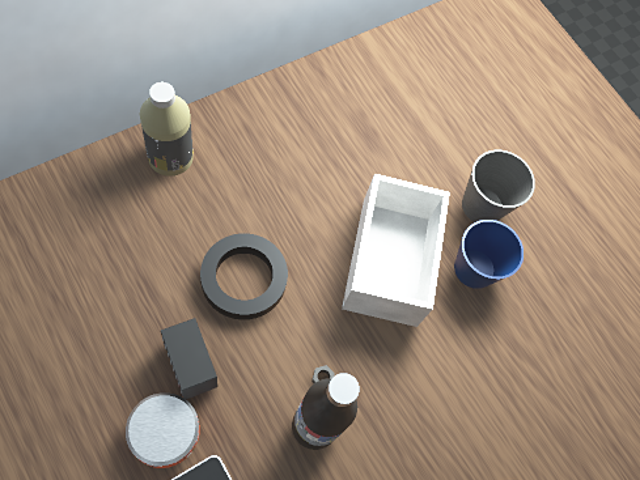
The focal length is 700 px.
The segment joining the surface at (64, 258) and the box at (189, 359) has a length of 9.3 inches.
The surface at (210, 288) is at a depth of 36.2 inches.
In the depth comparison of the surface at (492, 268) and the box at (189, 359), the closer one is the box at (189, 359).
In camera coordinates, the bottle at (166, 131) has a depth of 35.5 inches.
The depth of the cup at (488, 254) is 39.7 inches.
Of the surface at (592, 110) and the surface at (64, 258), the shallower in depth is the surface at (64, 258).
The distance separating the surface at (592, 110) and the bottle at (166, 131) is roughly 27.5 inches.
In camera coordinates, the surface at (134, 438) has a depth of 32.4 inches.
